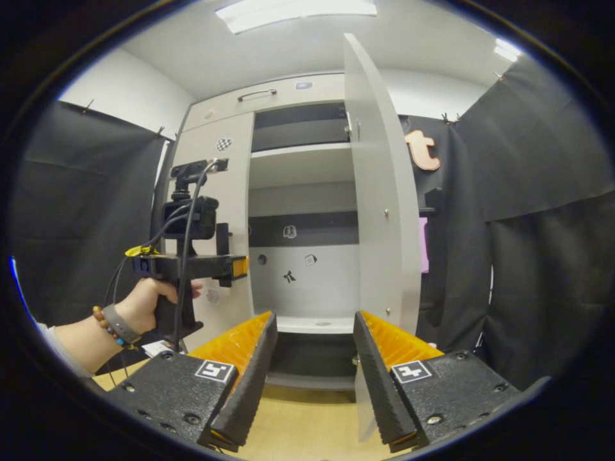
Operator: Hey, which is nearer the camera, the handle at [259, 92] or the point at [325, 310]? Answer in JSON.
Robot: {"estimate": "handle at [259, 92]"}
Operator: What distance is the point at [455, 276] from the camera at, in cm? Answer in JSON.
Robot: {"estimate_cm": 31.9}
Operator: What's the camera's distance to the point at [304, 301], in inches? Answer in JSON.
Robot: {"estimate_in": 10.7}
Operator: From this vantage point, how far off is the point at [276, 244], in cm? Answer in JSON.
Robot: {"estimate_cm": 28.4}
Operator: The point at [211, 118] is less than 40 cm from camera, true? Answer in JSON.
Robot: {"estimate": true}
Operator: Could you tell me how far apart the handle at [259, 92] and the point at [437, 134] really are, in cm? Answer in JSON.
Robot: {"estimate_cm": 40.7}
